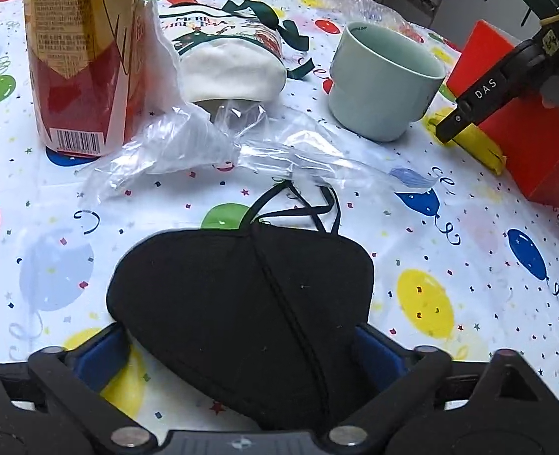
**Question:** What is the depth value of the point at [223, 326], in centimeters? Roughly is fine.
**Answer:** About 14 cm.

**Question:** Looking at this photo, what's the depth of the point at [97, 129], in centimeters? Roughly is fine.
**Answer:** The depth is 19 cm.

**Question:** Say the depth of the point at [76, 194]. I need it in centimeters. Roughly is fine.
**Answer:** Depth: 19 cm.

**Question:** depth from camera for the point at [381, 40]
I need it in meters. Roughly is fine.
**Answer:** The depth is 0.29 m.

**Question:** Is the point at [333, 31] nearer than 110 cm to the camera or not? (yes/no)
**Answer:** Yes.

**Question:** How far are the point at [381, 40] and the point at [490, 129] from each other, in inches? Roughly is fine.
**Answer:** Estimated: 7 in.

